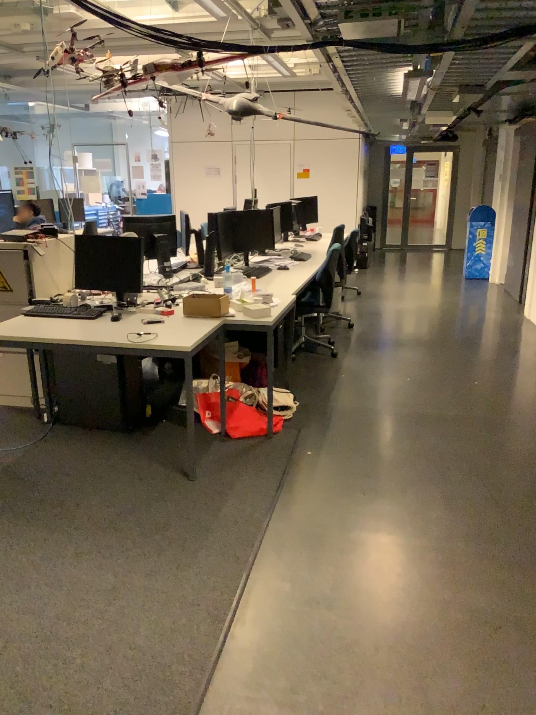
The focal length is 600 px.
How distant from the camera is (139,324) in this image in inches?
129

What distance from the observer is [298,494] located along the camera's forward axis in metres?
2.95

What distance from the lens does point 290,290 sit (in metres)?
4.33

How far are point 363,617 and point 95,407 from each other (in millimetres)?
2186

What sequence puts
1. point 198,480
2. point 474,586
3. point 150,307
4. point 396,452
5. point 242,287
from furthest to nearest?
1. point 242,287
2. point 150,307
3. point 396,452
4. point 198,480
5. point 474,586

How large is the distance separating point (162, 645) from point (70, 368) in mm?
2110

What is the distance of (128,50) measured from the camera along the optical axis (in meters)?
3.36

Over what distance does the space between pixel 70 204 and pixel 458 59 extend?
9.02ft

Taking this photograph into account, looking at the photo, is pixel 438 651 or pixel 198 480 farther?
pixel 198 480

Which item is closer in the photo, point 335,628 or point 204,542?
point 335,628

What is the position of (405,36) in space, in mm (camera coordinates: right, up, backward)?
(655, 1488, -2832)

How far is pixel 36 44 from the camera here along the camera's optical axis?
4008mm

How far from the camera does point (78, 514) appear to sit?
2773 millimetres

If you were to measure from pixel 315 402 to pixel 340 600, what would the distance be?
6.74ft

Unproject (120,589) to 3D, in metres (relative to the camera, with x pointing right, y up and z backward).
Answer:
(-0.56, -0.91, -2.27)

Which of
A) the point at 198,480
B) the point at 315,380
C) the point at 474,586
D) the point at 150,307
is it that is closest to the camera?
the point at 474,586

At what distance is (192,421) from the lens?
3828 millimetres

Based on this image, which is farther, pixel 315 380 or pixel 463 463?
pixel 315 380

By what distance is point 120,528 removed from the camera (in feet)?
8.75

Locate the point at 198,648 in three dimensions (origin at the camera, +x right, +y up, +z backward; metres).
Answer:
(-0.23, -0.99, -1.97)

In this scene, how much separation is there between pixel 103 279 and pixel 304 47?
1.81 metres

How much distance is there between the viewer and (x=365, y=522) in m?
2.70

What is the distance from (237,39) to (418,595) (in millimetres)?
2686
